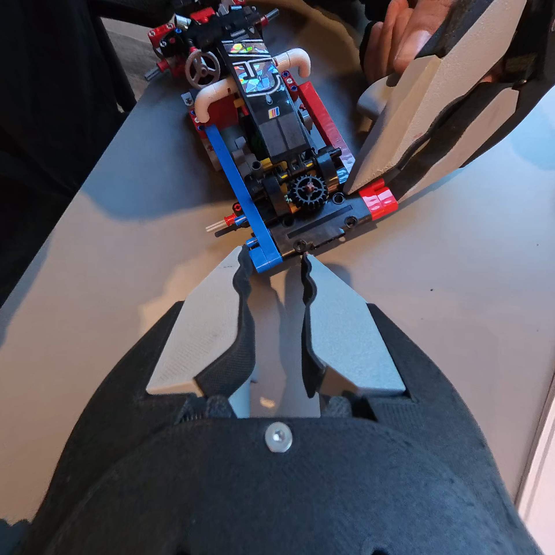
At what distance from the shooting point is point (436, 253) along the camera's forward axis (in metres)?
0.173

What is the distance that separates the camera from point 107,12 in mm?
263

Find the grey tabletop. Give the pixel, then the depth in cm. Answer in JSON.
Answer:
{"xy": [450, 285], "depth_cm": 16.8}

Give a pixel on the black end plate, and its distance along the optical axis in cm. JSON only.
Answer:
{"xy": [318, 225], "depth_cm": 13.4}

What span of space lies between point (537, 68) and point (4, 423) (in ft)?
1.299

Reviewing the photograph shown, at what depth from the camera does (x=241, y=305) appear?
91 millimetres

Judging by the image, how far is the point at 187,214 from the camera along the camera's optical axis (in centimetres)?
19.1

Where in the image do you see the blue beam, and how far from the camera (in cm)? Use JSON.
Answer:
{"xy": [240, 192], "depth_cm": 14.3}

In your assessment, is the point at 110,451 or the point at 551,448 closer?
the point at 110,451

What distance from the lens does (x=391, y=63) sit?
0.520 feet

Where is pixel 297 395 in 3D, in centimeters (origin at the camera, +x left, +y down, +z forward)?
(-1.4, 8.1, 15.9)

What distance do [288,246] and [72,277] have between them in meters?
0.177

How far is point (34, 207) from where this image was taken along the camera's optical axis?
192mm

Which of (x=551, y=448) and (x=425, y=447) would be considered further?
(x=551, y=448)

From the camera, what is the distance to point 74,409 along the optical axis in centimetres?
16.4

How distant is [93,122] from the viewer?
22.1cm

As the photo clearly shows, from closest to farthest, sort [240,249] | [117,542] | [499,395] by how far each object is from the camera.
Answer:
[117,542] < [240,249] < [499,395]

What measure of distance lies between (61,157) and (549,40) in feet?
1.086

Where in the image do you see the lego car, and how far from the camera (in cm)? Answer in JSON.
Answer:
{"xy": [264, 141], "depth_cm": 12.5}

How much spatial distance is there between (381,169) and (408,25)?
7.8 cm

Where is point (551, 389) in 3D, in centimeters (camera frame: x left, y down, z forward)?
(-17.6, 7.2, 15.0)
